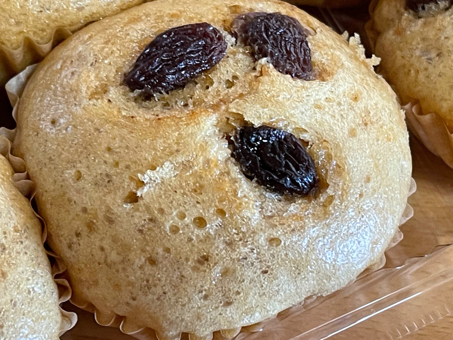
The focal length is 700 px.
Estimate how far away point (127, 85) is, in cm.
9.4
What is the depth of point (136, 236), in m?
0.089
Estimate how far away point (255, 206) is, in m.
0.090
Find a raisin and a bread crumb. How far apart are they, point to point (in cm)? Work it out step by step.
Raisin: pixel (176, 58), depth ~ 9.2 cm
Bread crumb: pixel (155, 177), depth ~ 9.0 cm
Offset in the image plane ~ 1.6 cm
Depth offset = 9.2 - 9.0 = 0.2 cm
Total distance = sqrt(offset in the image plane**2 + depth offset**2) = sqrt(1.6**2 + 0.2**2) = 1.6 cm
